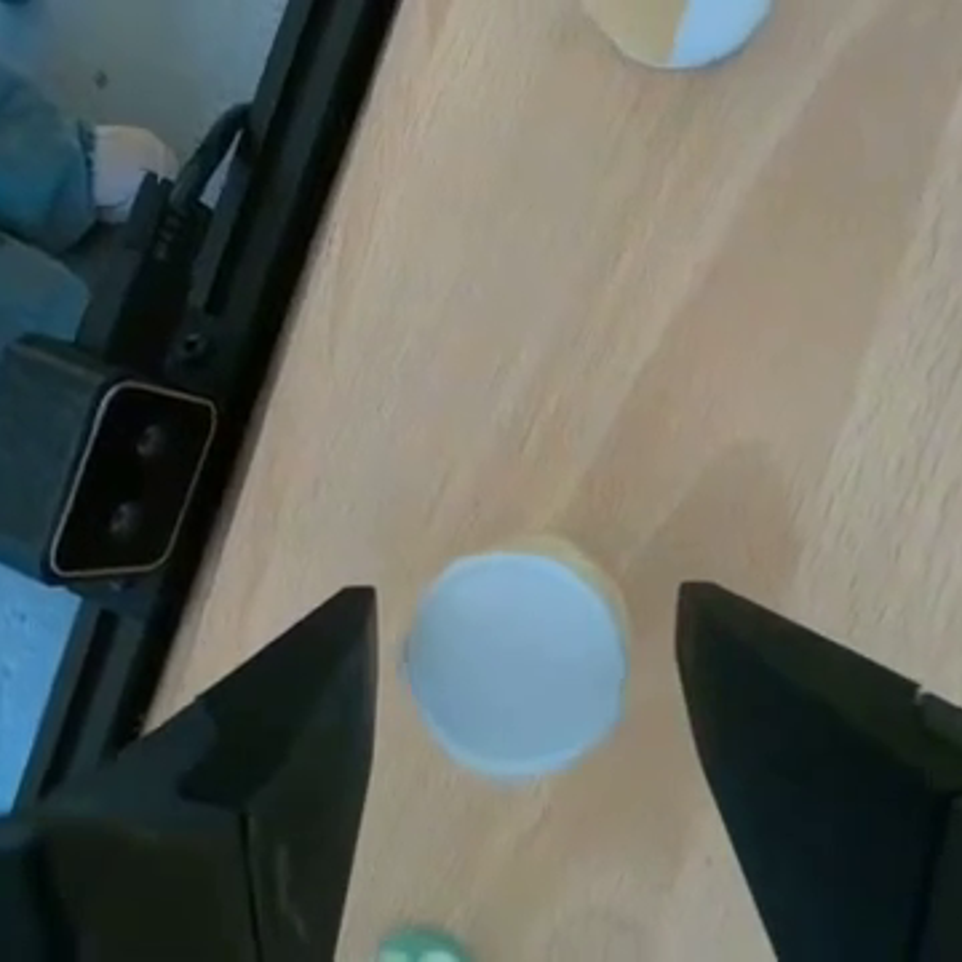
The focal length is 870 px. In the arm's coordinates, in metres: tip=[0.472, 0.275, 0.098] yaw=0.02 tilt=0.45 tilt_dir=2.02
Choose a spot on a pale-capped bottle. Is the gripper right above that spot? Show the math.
Pale-capped bottle: at (517, 664)
Spot straight below the gripper: (540, 628)
Offset right in the picture: about -0.002 m
Offset up in the picture: about -0.003 m
Picture right, in the arm's axes = (cos(yaw), sin(yaw)) = (cos(0.02), sin(0.02)) = (1.000, 0.020)
Picture up, in the arm's axes = (-sin(yaw), cos(yaw)) = (-0.020, 1.000)
Move = offset right * picture right + offset up * picture up = -0.002 * (1.000, 0.020) + (-0.003) * (-0.020, 1.000) = (-0.002, -0.003) m
Goal = tip + move = (0.472, 0.275) + (-0.002, -0.003) = (0.470, 0.272) m
Length of the move = sqrt((-0.002)^2 + (-0.003)^2) = 0.004 m
Lined up (within 0.02 m)? 0.004 < 0.02, so yes
